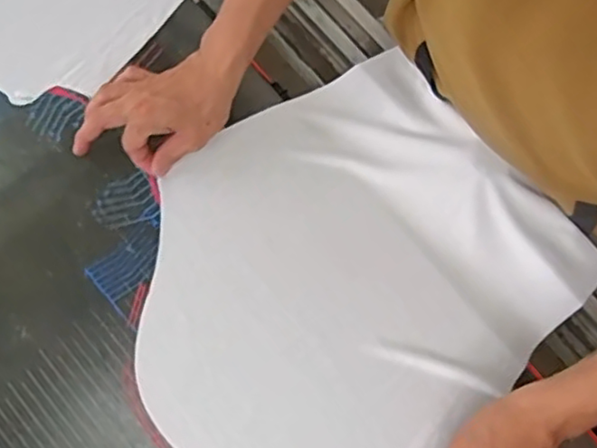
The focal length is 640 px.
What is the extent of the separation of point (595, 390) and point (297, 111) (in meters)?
0.371

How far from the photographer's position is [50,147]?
64.6 cm

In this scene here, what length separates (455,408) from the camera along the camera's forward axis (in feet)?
1.935

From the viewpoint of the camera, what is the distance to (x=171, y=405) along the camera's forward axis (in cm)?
58.4

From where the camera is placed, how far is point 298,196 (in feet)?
2.126

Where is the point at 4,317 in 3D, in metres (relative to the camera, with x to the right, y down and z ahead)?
(-0.282, 0.089, 0.604)

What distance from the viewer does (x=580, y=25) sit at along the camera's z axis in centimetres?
33.3

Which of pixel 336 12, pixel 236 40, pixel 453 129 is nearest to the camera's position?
pixel 236 40

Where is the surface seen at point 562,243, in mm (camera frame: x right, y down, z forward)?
(242, 17, 590)

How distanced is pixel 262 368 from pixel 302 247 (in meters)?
0.125

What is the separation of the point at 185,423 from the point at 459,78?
1.253 feet

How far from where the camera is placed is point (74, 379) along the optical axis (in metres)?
0.594

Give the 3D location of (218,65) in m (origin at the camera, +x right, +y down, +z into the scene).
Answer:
(-0.071, -0.140, 0.557)

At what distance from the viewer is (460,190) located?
0.603 metres

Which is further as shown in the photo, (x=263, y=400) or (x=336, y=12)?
(x=336, y=12)

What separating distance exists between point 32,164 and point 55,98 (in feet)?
0.241

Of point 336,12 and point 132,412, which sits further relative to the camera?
point 336,12

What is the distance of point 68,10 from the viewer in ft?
2.220

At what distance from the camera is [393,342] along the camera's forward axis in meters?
0.609

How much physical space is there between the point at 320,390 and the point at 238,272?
0.137m

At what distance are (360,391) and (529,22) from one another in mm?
369

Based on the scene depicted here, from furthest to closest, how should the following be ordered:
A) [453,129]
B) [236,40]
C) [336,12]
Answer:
[336,12] → [453,129] → [236,40]

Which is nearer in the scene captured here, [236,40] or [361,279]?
[236,40]
